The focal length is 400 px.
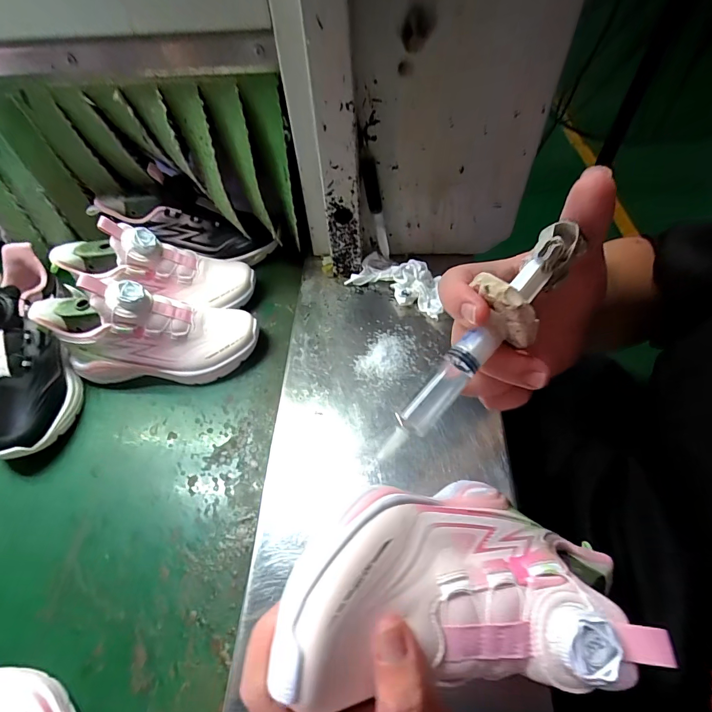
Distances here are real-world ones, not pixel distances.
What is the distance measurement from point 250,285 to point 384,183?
0.21 meters

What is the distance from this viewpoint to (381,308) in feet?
1.65

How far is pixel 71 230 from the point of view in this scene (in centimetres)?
53.6

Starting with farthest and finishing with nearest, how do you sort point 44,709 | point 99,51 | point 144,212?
1. point 144,212
2. point 99,51
3. point 44,709

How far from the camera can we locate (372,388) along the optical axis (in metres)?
0.43

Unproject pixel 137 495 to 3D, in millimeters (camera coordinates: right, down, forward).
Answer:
(-226, 144, 410)

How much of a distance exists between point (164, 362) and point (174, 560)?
0.21 meters

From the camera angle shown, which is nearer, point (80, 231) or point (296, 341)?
point (296, 341)

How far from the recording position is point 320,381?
442mm

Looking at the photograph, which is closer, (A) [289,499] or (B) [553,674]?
(B) [553,674]

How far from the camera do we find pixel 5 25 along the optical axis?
14.00 inches

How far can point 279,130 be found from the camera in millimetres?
419

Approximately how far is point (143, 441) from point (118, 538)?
0.10 m

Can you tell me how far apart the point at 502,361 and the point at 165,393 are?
41.6 cm

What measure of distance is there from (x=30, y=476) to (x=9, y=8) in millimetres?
441

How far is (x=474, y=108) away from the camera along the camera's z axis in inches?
15.19

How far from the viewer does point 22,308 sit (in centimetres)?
42.6

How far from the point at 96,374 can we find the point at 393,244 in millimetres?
403

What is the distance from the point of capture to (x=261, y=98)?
15.72 inches

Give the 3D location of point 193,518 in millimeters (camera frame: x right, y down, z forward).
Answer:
(-161, 161, 393)

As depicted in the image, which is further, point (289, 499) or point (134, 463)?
point (134, 463)

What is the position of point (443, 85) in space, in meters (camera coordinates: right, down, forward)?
(0.080, -0.248, 0.362)

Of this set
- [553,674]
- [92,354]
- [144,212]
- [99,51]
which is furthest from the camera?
[144,212]
